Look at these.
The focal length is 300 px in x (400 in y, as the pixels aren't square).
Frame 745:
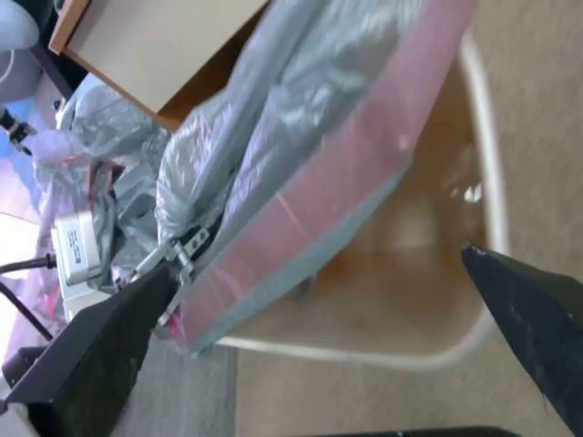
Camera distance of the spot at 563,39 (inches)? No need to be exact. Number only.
17
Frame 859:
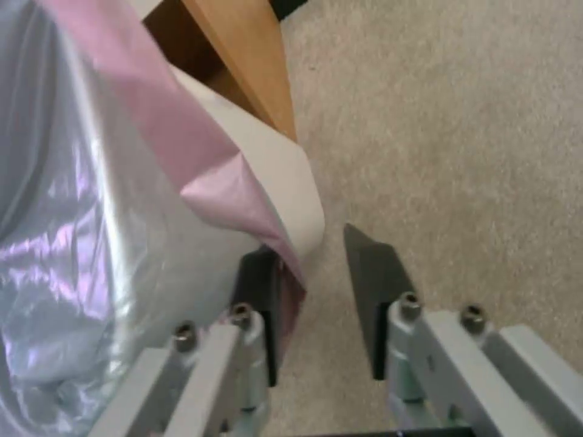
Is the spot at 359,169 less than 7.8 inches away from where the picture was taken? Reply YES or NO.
NO
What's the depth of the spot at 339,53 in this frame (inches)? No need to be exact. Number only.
24
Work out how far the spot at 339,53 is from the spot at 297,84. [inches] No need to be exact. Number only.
4
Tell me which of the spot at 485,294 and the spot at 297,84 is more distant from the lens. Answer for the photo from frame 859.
spot at 297,84
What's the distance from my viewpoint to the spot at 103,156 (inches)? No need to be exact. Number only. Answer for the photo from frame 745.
37
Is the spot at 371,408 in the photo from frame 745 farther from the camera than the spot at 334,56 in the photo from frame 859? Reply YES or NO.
NO
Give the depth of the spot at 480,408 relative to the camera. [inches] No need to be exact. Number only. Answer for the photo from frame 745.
15
